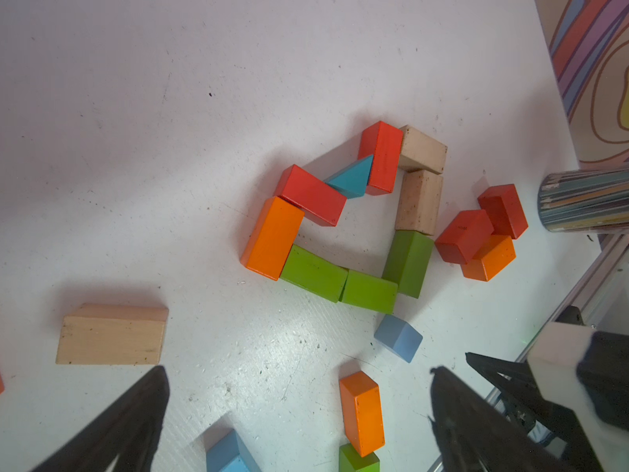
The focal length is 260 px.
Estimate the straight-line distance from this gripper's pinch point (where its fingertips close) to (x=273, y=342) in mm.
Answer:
157

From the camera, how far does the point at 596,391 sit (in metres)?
0.143

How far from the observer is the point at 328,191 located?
0.231 metres

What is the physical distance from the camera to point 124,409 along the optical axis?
2.76 inches

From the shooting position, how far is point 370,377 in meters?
0.292

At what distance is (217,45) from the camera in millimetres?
214

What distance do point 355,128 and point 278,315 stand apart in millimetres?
191

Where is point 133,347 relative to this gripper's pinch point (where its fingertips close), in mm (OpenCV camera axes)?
(-117, 22, 76)

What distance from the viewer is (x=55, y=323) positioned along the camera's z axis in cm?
17.4

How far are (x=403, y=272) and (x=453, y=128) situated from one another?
0.609 feet

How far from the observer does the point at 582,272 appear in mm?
465

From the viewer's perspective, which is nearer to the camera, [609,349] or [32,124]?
[609,349]

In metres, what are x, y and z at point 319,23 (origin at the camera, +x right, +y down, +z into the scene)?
(0.003, -0.193, 0.253)

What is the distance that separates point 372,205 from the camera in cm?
28.6

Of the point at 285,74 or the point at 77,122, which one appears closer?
the point at 77,122

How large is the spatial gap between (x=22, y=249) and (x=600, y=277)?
75.9 centimetres

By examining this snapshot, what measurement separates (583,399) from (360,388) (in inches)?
6.20

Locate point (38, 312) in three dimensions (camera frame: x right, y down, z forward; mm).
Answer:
(-192, 50, 170)

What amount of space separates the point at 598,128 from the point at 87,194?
2.352 ft

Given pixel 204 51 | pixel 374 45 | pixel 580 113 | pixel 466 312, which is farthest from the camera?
pixel 580 113

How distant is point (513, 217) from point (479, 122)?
4.69 inches

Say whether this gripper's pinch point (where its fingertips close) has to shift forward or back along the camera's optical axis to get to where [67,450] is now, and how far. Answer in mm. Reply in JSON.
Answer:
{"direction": "back", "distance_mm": 38}

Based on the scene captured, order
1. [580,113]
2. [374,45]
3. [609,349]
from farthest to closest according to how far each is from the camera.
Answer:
1. [580,113]
2. [374,45]
3. [609,349]

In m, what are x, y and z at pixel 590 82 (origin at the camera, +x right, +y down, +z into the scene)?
(0.440, -0.230, 0.453)

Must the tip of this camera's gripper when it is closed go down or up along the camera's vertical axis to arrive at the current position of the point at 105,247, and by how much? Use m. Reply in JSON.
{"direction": "up", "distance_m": 0.041}

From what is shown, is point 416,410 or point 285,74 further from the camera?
point 416,410

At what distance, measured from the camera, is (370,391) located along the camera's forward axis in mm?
257
